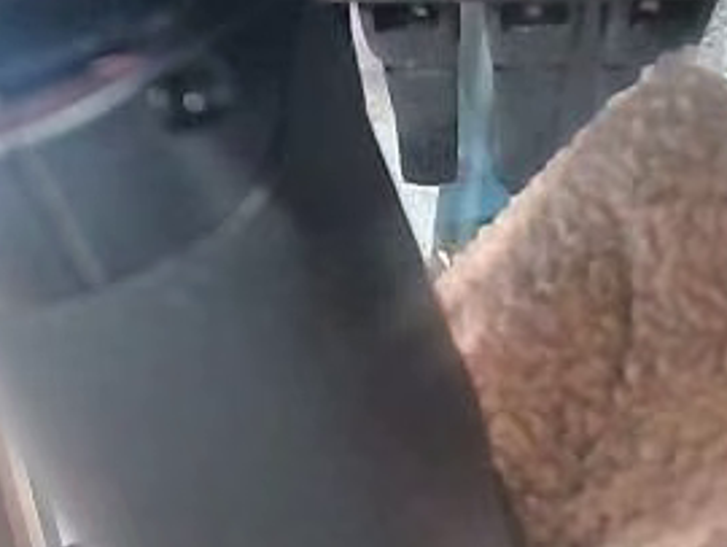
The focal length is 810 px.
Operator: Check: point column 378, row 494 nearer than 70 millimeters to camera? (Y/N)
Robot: N
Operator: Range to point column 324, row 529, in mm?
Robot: 91
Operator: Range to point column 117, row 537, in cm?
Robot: 8.8
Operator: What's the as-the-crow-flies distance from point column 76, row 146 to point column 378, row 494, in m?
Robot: 0.049
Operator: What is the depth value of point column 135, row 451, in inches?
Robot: 3.2
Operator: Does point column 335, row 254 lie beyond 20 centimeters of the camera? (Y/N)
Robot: N
